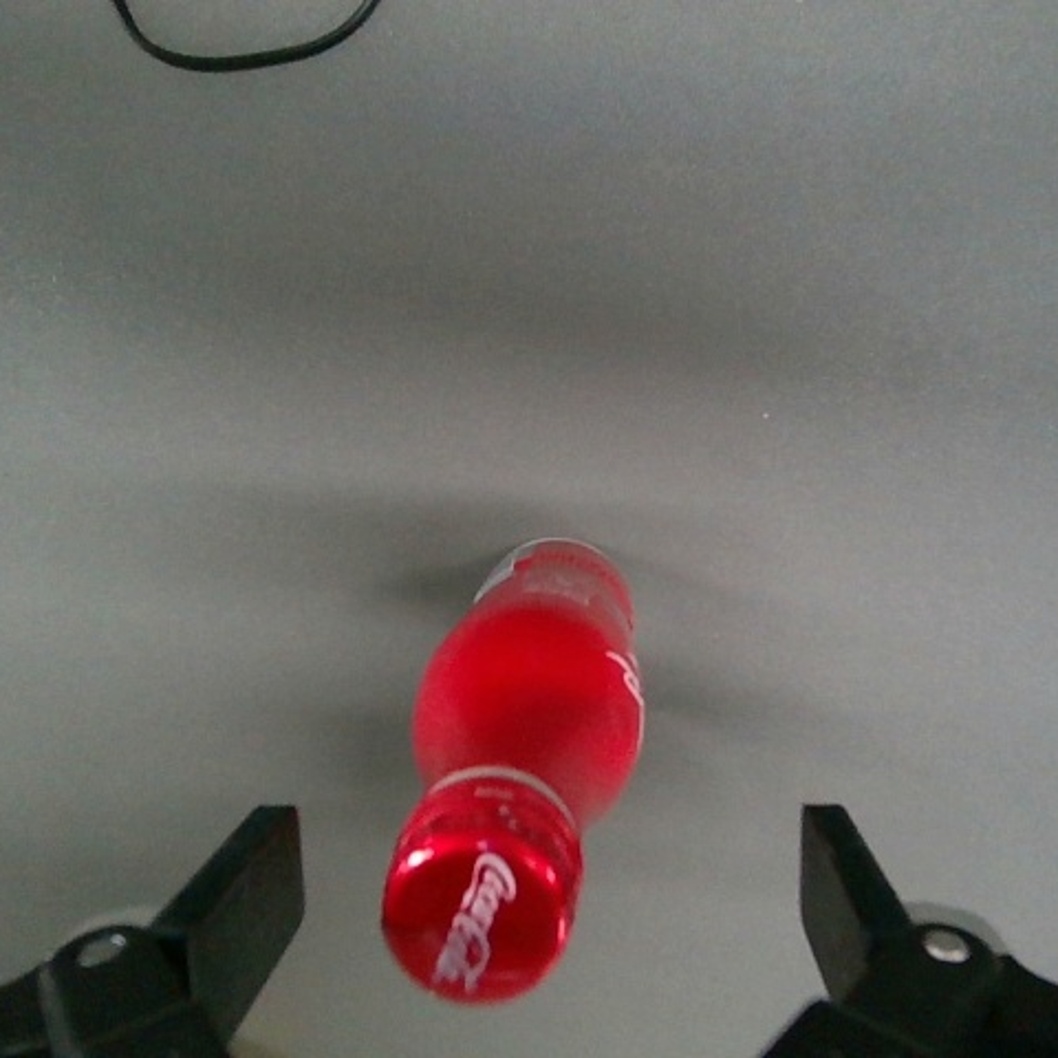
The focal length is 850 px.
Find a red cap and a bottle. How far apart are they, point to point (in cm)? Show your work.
Red cap: pixel (488, 858), depth ≈ 11.0 cm
Bottle: pixel (527, 717), depth ≈ 15.5 cm
Difference in the image plane ≈ 0.9 cm
Depth difference = 15.5 - 11.0 = 4.5 cm
Total distance = sqrt(difference in the image plane^2 + depth difference^2) = sqrt(0.9^2 + 4.5^2) = 4.6 cm
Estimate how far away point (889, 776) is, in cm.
30.1
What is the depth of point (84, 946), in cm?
9.6
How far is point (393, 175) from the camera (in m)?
0.275
